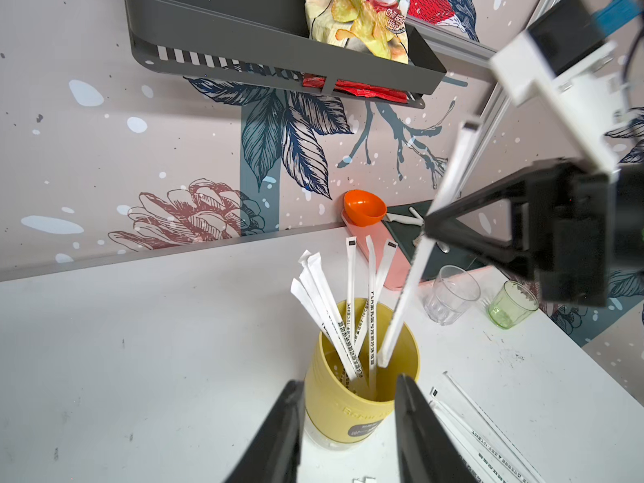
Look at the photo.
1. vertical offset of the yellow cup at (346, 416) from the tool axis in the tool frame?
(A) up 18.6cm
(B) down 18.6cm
B
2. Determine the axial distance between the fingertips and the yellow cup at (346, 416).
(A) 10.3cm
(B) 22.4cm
A
